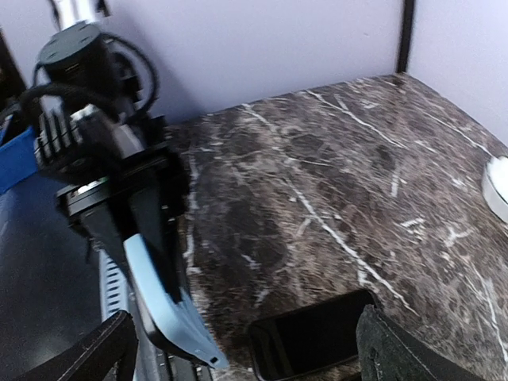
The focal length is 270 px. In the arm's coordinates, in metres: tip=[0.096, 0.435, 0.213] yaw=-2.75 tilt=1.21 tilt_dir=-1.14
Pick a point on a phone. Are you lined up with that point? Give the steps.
Phone: at (305, 340)
Going straight down, the gripper lands at: (267, 374)
Offset right in the picture ≈ 0.042 m
Offset up in the picture ≈ 0.034 m
Picture right, in the arm's axes = (cos(yaw), sin(yaw)) = (cos(-2.75), sin(-2.75)) = (-0.924, -0.382)
Picture up, in the arm's axes = (-sin(yaw), cos(yaw)) = (0.382, -0.924)
Move = offset right × picture right + offset up × picture up = 0.042 × (-0.924, -0.382) + 0.034 × (0.382, -0.924) = (-0.026, -0.047) m
Goal = tip + move = (0.096, 0.435) + (-0.026, -0.047) = (0.070, 0.388) m
Length of the move = √((-0.026)² + (-0.047)²) = 0.054 m
Lined up (within 0.02 m)? 0.054 ≥ 0.02, so no
